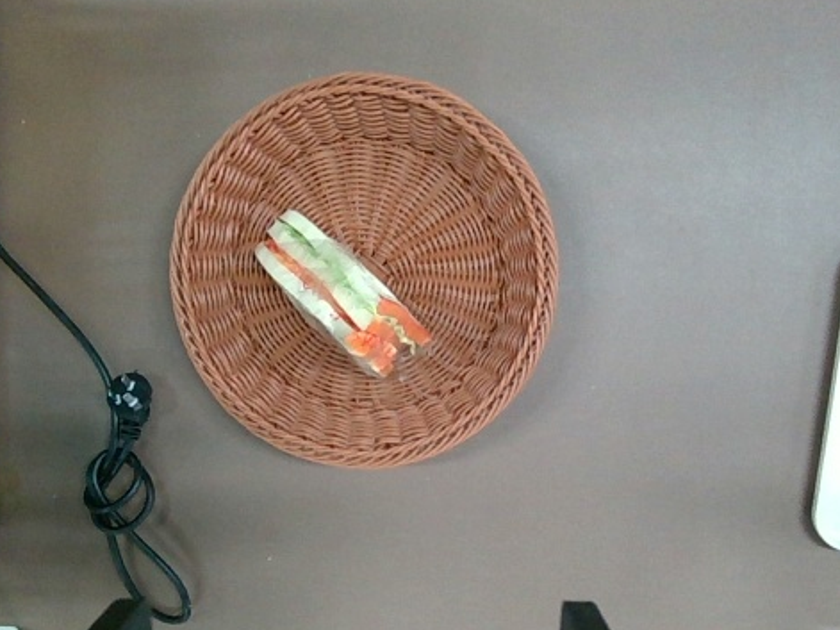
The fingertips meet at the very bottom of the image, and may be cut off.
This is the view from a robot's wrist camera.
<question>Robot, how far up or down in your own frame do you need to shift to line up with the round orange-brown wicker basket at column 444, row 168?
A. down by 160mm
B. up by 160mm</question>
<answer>B</answer>
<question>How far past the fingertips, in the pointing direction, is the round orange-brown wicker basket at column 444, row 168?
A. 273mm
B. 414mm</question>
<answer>B</answer>
